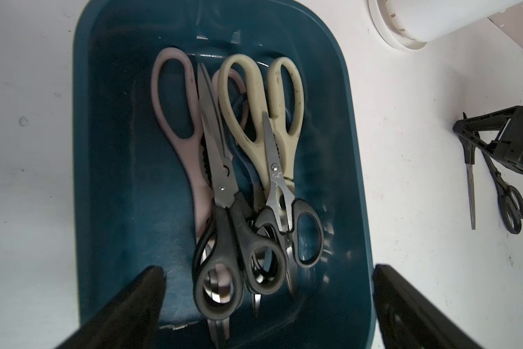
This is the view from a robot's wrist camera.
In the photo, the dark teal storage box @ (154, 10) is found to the left of the gripper.
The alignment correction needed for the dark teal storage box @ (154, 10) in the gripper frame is 68 millimeters left and 92 millimeters up.
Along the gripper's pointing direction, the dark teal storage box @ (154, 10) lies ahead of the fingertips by 92 millimeters.
